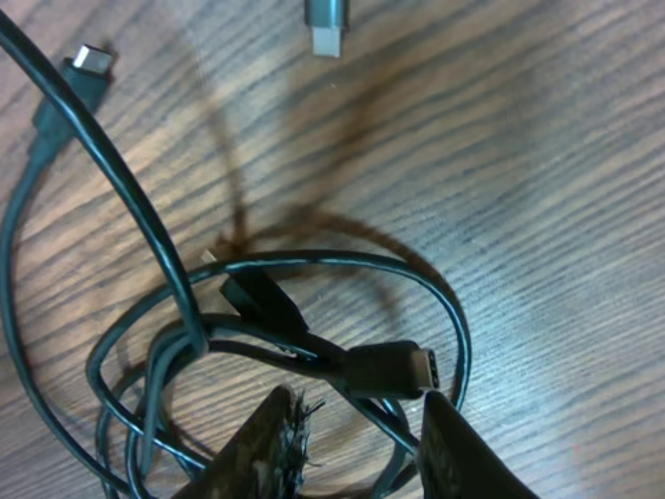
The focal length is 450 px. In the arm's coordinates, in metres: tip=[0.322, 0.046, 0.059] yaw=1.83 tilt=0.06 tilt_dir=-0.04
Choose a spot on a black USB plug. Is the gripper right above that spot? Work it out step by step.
Black USB plug: at (389, 372)
Spot straight below the gripper: (369, 370)
Offset right in the image ≈ 0.004 m
Offset up in the image ≈ 0.001 m
Image right, in the arm's axes = (cos(yaw), sin(yaw)) = (cos(1.83), sin(1.83)) = (-0.256, 0.967)
Image up, in the arm's axes = (-sin(yaw), cos(yaw)) = (-0.967, -0.256)
Move = offset right * image right + offset up * image up = 0.004 * (-0.256, 0.967) + 0.001 * (-0.967, -0.256) = (-0.002, 0.004) m
Target = tip + move = (0.322, 0.046) + (-0.002, 0.004) = (0.320, 0.050) m
Distance to move = sqrt((-0.002)^2 + 0.004^2) = 0.004 m
Lined up (within 0.02 m)? 0.004 < 0.02, so yes
